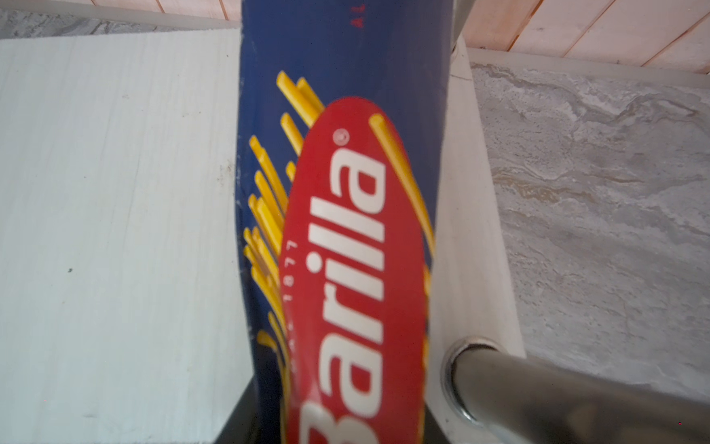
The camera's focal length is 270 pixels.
(1) Could you estimate how far the chrome shelf post near x=499, y=385 is from the camera, in centimetres?
Solution: 9.0
(2) What is the depth value of the narrow blue Barilla spaghetti box near x=344, y=183, in centimetres?
Solution: 5.8
(3) Calculate the distance from the chrome shelf post near x=499, y=385 to the narrow blue Barilla spaghetti box near x=344, y=183. Measure in centimetres.
Solution: 7.8
(4) distance camera the surface at x=53, y=174
Measure in centimetres.
Solution: 12.2
